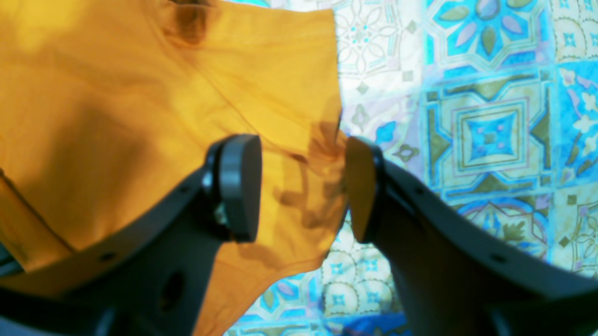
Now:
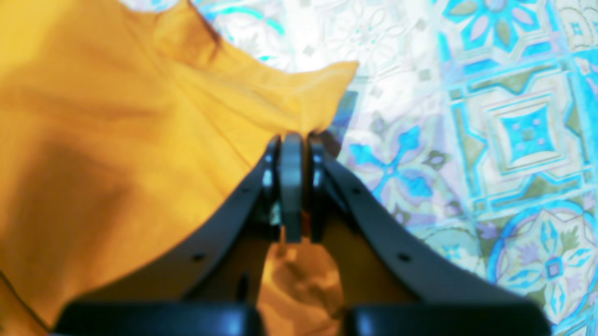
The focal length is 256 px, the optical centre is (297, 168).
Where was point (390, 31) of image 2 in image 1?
[382, 31]
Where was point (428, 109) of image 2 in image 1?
[406, 108]
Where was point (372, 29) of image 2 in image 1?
[366, 28]
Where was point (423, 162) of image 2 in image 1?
[394, 154]
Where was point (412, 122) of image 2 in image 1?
[390, 118]
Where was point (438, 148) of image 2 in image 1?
[409, 142]
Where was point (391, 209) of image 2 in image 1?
hidden
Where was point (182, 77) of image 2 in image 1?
[197, 62]
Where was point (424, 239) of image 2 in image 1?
hidden
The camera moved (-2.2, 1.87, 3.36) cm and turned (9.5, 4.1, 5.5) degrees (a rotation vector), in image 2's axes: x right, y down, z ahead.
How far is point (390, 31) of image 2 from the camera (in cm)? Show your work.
Same point in image 1: (382, 31)
Lens distortion: small
With the camera's turn undone = (382, 31) rotated by (-9.5, -4.1, -5.5) degrees = (347, 78)
Shift in y = 78 − 31 = 47 px
Pixels from centre = 78 − 168 = -90 px
Depth = (focal length × move down − pixels from centre × move ahead) ÷ shift = (256 × 1.87 − (-90) × 3.36) ÷ 47 = (478.72 − (-302.4)) ÷ 47 = 781.12 ÷ 47 = 16.6 cm
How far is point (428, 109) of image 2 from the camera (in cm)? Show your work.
Same point in image 1: (406, 108)
Lens distortion: small
With the camera's turn undone = (406, 108) rotated by (-9.5, -4.1, -5.5) degrees = (378, 144)
Shift in x = 378 − 428 = -50 px
Pixels from centre = 378 − 297 = 81 px
Depth = (focal length × move right − pixels from centre × move ahead) ÷ shift = (256 × (-2.2) − 81 × 3.36) ÷ (-50) = (-563.2 − 272.16) ÷ (-50) = -835.36 ÷ (-50) = 16.7 cm
